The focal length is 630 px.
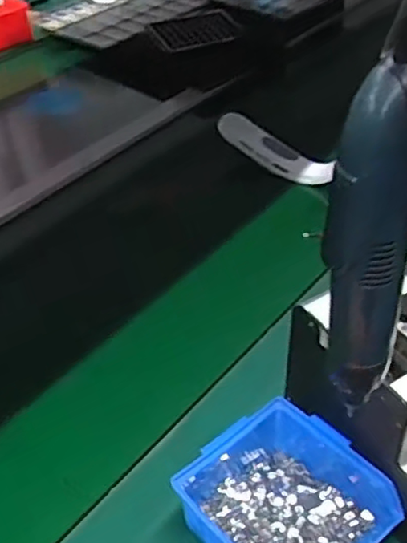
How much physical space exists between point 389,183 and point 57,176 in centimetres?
73.2

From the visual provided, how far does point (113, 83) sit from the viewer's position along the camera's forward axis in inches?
54.36

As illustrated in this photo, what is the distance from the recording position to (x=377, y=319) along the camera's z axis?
0.306m

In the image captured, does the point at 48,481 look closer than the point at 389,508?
No

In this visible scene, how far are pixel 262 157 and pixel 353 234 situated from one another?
0.729 m

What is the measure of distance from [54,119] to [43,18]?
0.219 meters

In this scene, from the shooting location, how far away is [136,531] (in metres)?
0.499

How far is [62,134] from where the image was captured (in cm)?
149.6

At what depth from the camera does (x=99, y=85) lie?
1396 mm

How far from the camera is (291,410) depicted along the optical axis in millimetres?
518

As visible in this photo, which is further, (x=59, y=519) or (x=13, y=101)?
(x=13, y=101)

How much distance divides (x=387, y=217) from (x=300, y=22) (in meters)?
1.212

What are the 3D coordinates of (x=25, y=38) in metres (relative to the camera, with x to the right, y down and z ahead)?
(-0.395, -0.513, 1.450)

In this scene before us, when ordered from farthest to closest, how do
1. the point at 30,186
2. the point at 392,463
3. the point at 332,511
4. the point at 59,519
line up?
the point at 30,186
the point at 59,519
the point at 332,511
the point at 392,463

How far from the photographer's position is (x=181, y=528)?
19.53 inches

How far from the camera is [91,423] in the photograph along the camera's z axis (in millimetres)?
730

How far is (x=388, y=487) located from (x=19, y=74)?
1.274 m

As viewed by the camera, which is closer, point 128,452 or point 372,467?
point 372,467

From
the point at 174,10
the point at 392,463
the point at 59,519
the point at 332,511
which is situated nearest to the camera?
the point at 392,463

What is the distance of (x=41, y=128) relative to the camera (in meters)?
1.509

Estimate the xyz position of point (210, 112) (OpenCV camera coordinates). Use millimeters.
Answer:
(13, -291, 1196)

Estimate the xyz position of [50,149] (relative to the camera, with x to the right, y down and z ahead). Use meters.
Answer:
(-0.363, -0.286, 1.527)

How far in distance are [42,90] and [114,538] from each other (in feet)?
3.893
